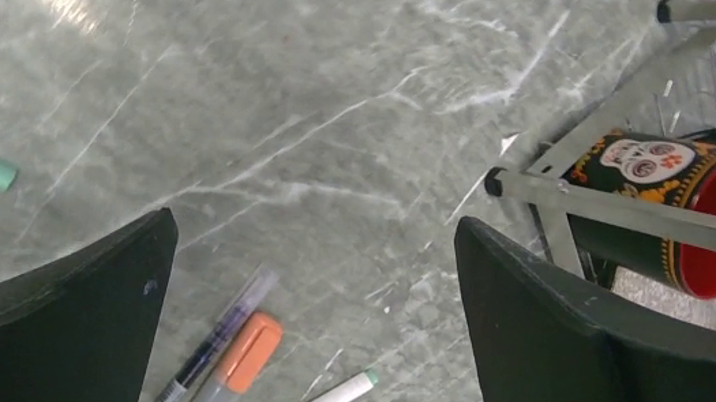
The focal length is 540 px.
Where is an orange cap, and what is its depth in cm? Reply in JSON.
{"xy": [258, 339], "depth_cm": 31.6}
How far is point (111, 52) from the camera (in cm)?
26.5
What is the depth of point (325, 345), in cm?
36.3
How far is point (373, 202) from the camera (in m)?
0.365
